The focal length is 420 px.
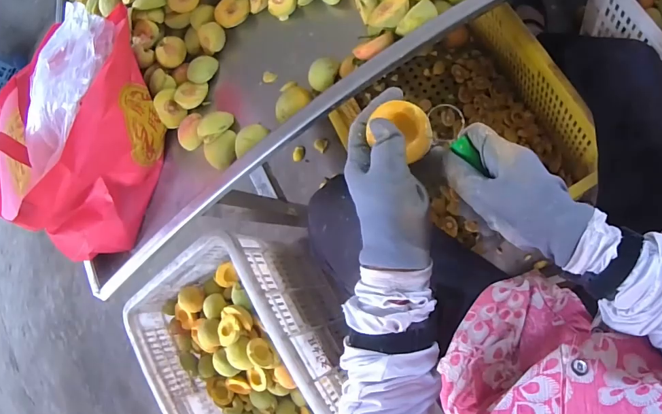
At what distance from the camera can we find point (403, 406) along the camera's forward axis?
0.32 metres

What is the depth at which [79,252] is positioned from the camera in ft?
2.02

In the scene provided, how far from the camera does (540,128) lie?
770 millimetres

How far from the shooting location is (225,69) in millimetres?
640

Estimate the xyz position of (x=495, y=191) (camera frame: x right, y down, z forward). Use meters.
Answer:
(0.128, -0.012, 0.310)

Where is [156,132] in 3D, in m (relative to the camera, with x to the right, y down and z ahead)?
(-0.270, -0.109, 0.591)

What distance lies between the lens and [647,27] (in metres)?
0.48

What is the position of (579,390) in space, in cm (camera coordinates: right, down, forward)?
(17.1, 13.5, 24.0)

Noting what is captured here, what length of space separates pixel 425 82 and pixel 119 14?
65.2cm

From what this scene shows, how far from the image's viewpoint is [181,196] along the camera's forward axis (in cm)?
63.6

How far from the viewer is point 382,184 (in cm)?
32.4

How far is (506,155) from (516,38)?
1.320ft

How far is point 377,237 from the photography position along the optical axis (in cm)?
33.1

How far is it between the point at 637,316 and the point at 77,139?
23.37 inches

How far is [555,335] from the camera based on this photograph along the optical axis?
36.1 cm
